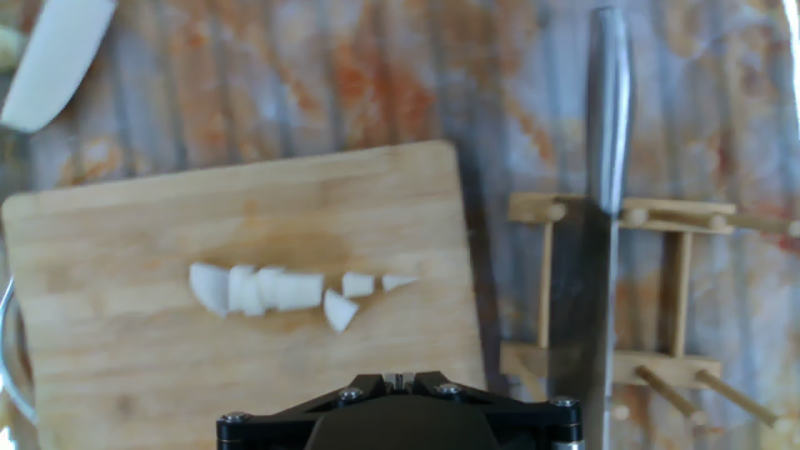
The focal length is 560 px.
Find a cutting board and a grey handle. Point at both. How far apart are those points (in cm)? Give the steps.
Cutting board: pixel (148, 366), depth ~ 42.1 cm
Grey handle: pixel (609, 88), depth ~ 32.7 cm
Offset across the image ~ 35.9 cm
Depth offset = 42.1 - 32.7 = 9.4 cm
Straight-line distance = sqrt(offset across the image**2 + depth offset**2) = sqrt(35.9**2 + 9.4**2) = 37.1 cm
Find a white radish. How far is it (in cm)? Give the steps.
Location: (356, 281)
Edge pixels: (343, 285), (374, 285)
Size in pixels = 374 - 343 = 31 px
Real size ~ 2.3 cm
Depth = focal length * real size / size in pixels = 560 * 2.3 / 31 = 41.5 cm
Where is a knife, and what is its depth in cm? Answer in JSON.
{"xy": [588, 231], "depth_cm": 34.8}
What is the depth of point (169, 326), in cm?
41.9
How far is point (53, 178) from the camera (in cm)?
43.4
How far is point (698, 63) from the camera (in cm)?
41.2
